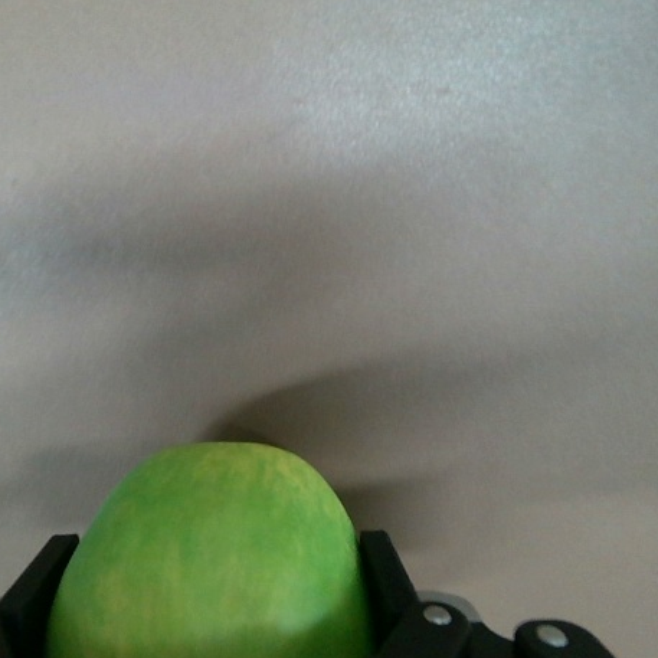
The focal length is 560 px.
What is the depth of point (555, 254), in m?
0.15
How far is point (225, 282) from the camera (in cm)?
16.1
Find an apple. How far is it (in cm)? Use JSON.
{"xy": [213, 578], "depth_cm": 11.1}
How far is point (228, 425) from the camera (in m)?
0.18
